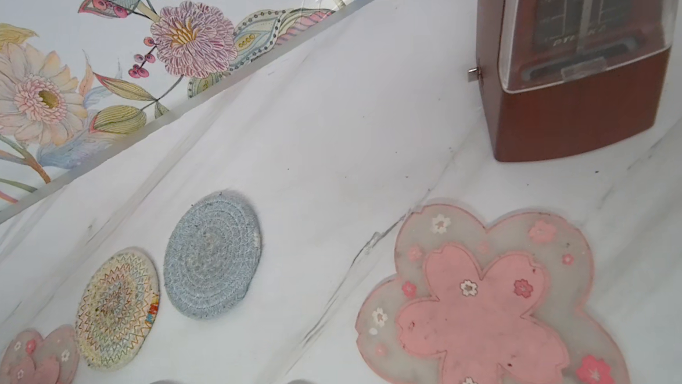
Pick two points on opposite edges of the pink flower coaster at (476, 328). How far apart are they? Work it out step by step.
True size ≈ 13.8 cm
Edge pixels: (375, 371), (590, 288)
Apparent size = √((590 - 375)² + (371 - 288)²) = 230 px
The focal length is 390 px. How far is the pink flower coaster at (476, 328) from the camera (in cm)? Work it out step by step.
Distance from the camera = focal length · true size / apparent size = 390 · 13.8 / 230 = 23.4 cm
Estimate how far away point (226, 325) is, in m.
0.323
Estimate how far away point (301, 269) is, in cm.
31.1
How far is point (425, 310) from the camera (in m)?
0.261
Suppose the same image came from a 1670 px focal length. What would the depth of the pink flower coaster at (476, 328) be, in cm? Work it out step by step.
Distance from the camera = focal length · true size / apparent size = 1670 · 13.8 / 230 = 100.2 cm
